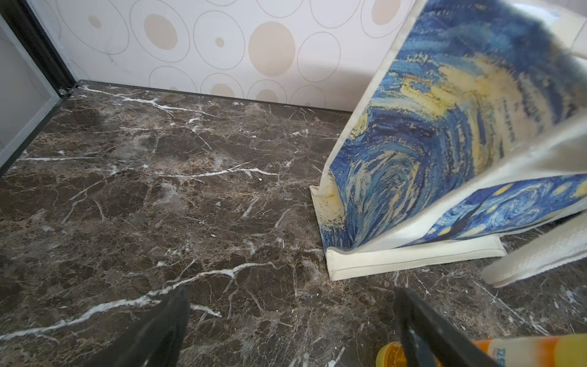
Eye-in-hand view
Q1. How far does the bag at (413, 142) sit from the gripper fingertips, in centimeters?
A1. Around 16 centimeters, I'd say.

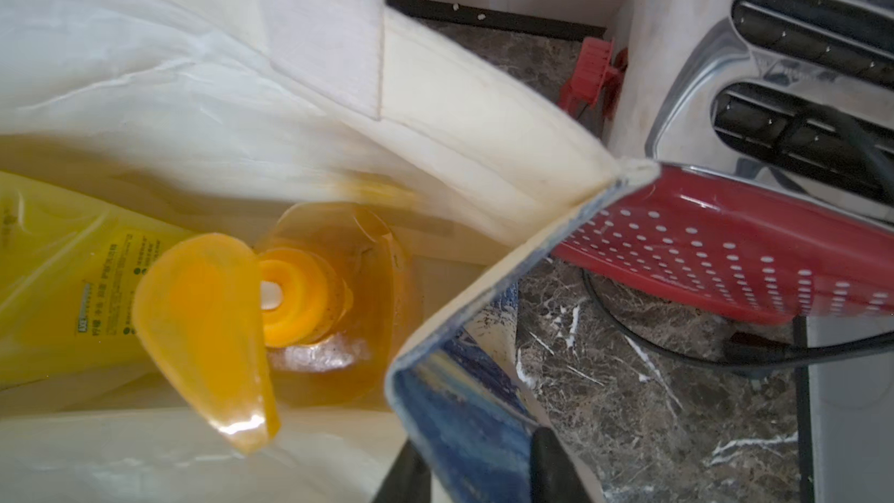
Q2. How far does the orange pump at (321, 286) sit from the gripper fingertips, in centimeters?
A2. Around 8 centimeters, I'd say.

